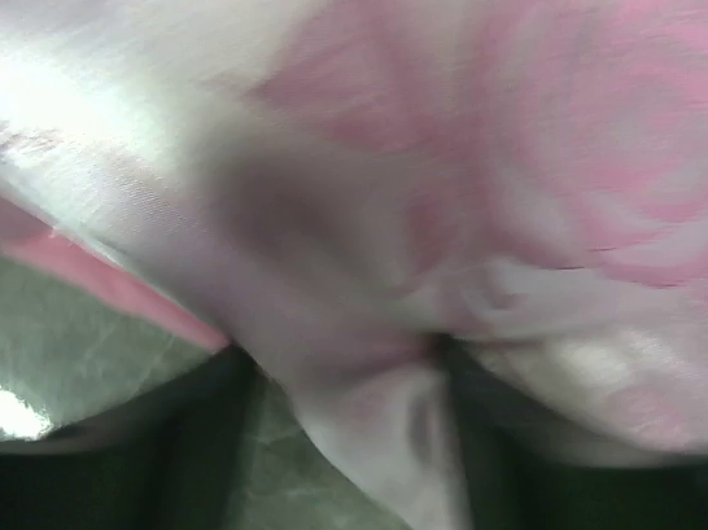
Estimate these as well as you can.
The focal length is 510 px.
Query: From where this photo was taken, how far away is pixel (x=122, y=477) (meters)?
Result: I'd say 0.066 meters.
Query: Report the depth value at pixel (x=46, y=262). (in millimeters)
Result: That's 203 millimeters.
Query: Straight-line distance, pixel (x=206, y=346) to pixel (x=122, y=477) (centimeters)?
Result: roughly 16.4 centimeters
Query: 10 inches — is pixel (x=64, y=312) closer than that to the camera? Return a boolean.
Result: true
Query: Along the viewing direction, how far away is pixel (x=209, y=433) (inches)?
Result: I'd say 3.9 inches.
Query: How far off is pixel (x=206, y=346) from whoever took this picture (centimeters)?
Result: About 22.6 centimeters.
